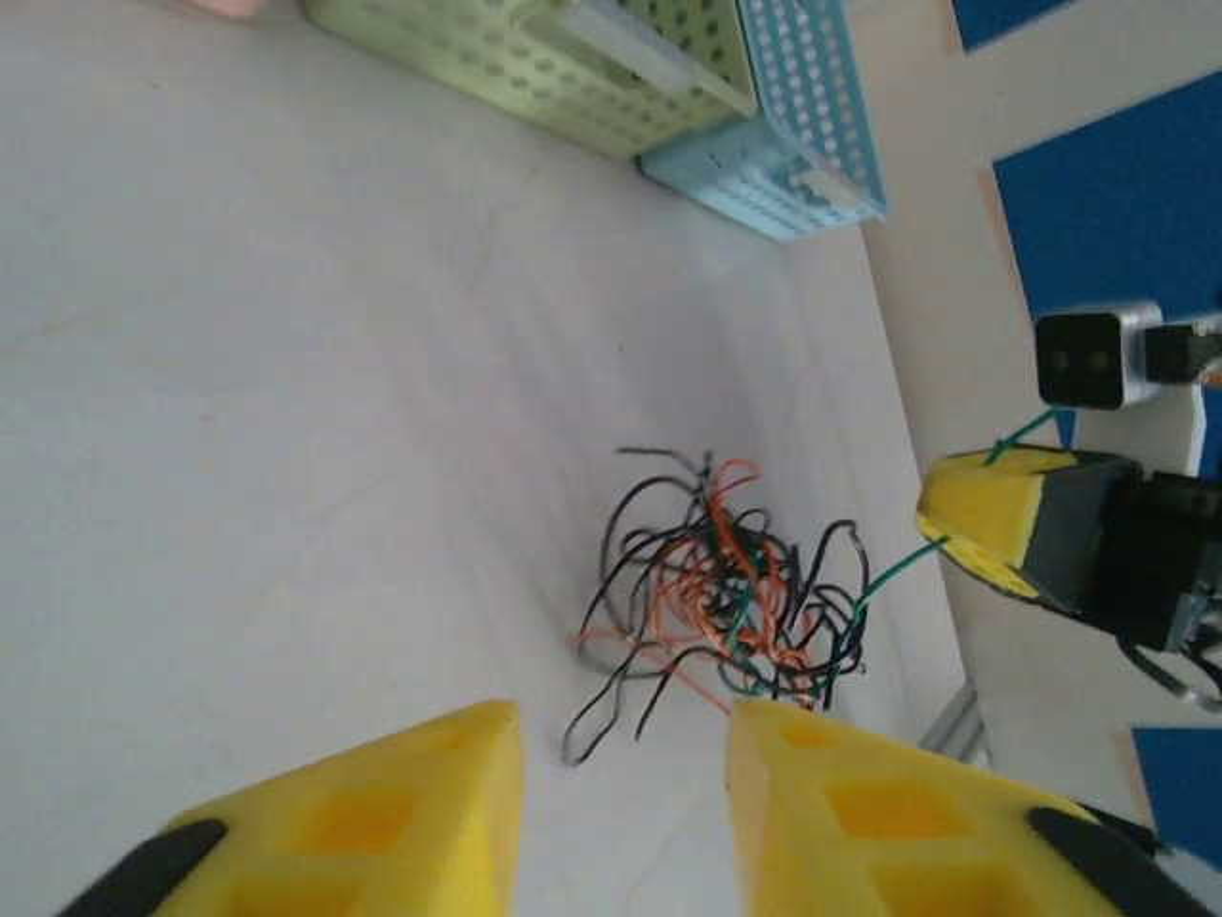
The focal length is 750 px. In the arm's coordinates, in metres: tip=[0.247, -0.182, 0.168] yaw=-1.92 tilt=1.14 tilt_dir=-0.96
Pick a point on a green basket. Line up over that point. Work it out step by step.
Green basket: at (617, 75)
Spot straight below the gripper: (143, 756)
Offset right in the image ~ 0.104 m
Offset up in the image ~ 0.272 m
Image right, in the arm's axes = (cos(yaw), sin(yaw)) = (cos(-1.92), sin(-1.92)) = (-0.342, -0.940)
Image up, in the arm's axes = (-sin(yaw), cos(yaw)) = (0.940, -0.342)
Move = offset right * image right + offset up * image up = 0.104 * (-0.342, -0.940) + 0.272 * (0.940, -0.342) = (0.220, -0.191) m
New position = tip + move = (0.247, -0.182) + (0.220, -0.191) = (0.467, -0.373) m
Length of the move = sqrt(0.220**2 + (-0.191)**2) = 0.291 m
Lined up already (within 0.02 m)? 0.291 >= 0.02, so no
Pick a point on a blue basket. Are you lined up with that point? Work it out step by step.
Blue basket: at (791, 172)
Spot straight below the gripper: (143, 756)
Offset right in the image ~ 0.252 m
Offset up in the image ~ 0.319 m
Image right, in the arm's axes = (cos(yaw), sin(yaw)) = (cos(-1.92), sin(-1.92)) = (-0.342, -0.940)
Image up, in the arm's axes = (-sin(yaw), cos(yaw)) = (0.940, -0.342)
Move = offset right * image right + offset up * image up = 0.252 * (-0.342, -0.940) + 0.319 * (0.940, -0.342) = (0.214, -0.346) m
New position = tip + move = (0.247, -0.182) + (0.214, -0.346) = (0.461, -0.528) m
Length of the move = sqrt(0.214**2 + (-0.346)**2) = 0.407 m
Lined up (within 0.02 m)? 0.407 >= 0.02, so no
